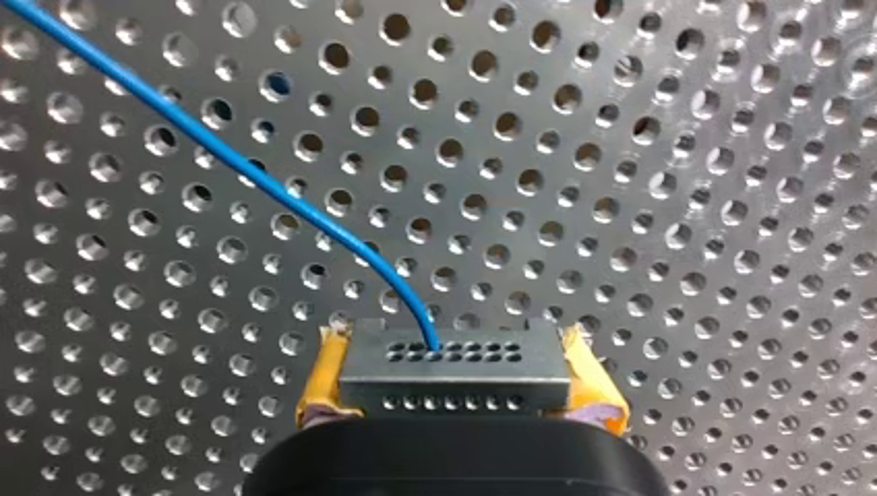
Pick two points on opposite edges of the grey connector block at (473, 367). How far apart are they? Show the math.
Actual size ≈ 3.9 cm
Opposite edges: (344, 367), (565, 367)
Apparent size = 565 - 344 = 221 px
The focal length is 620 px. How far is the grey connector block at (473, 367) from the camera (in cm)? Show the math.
Depth = focal length · actual size / apparent size = 620 · 3.9 / 221 = 10.9 cm
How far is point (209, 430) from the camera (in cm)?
23.8
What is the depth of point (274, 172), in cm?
19.9
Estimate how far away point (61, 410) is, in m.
0.232
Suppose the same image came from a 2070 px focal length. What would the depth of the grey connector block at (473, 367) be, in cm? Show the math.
Depth = focal length · actual size / apparent size = 2070 · 3.9 / 221 = 36.5 cm
